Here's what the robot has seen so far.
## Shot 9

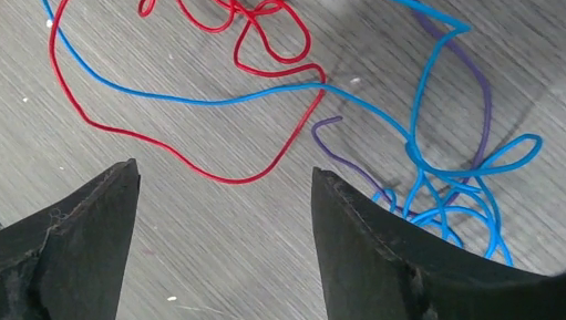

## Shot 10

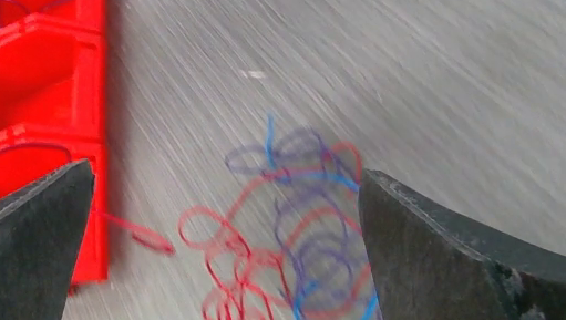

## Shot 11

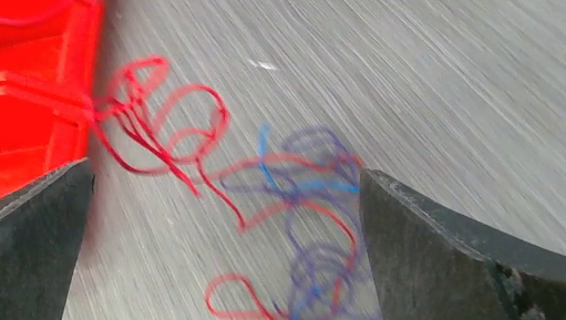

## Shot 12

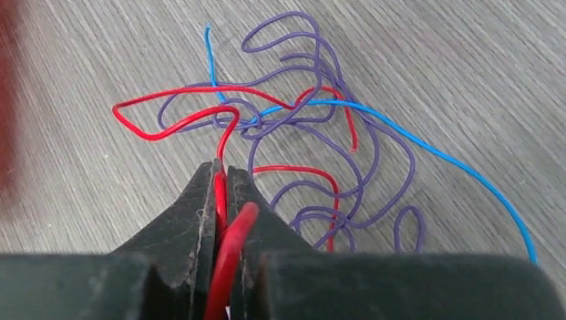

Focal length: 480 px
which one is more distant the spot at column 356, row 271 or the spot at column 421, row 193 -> Comparing the spot at column 356, row 271 with the spot at column 421, row 193, the object at greater depth is the spot at column 421, row 193.
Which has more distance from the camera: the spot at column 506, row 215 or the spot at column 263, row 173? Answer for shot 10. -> Of the spot at column 263, row 173 and the spot at column 506, row 215, the one sitting further away is the spot at column 263, row 173.
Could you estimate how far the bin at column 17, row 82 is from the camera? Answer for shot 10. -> Seen from the camera, the bin at column 17, row 82 lies at a depth of 48.2 cm.
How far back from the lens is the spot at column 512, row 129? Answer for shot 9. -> The distance from the camera to the spot at column 512, row 129 is 18.7 cm.
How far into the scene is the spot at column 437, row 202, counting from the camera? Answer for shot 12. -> In camera coordinates, the spot at column 437, row 202 has a depth of 22.2 cm.
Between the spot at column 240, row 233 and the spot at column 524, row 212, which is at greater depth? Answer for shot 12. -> In terms of distance to the camera, between the spot at column 240, row 233 and the spot at column 524, row 212 the larger belongs to the spot at column 524, row 212.
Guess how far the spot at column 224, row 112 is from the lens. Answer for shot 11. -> The camera is separated from the spot at column 224, row 112 by 38.0 cm.
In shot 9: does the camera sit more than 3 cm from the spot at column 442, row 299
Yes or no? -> yes
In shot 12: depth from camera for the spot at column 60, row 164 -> From the lens, the spot at column 60, row 164 is about 26.0 cm away.
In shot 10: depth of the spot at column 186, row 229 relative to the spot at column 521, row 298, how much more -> With the spot at column 521, row 298 set to zero depth, the spot at column 186, row 229 sits at 31.5 cm.
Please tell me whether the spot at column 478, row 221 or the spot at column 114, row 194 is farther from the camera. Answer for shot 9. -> Seen from the camera, of the spot at column 478, row 221 and the spot at column 114, row 194 the further one is the spot at column 478, row 221.
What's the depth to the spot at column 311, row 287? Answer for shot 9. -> The spot at column 311, row 287 lies at roughly 26.1 cm from the camera.
